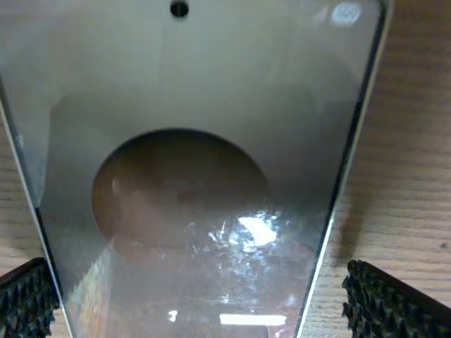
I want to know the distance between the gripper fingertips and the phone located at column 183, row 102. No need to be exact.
The phone located at column 183, row 102 is 6 centimetres away.

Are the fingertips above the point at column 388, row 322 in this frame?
Yes.

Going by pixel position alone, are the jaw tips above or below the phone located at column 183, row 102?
The jaw tips appear below the phone located at column 183, row 102 in the photo.

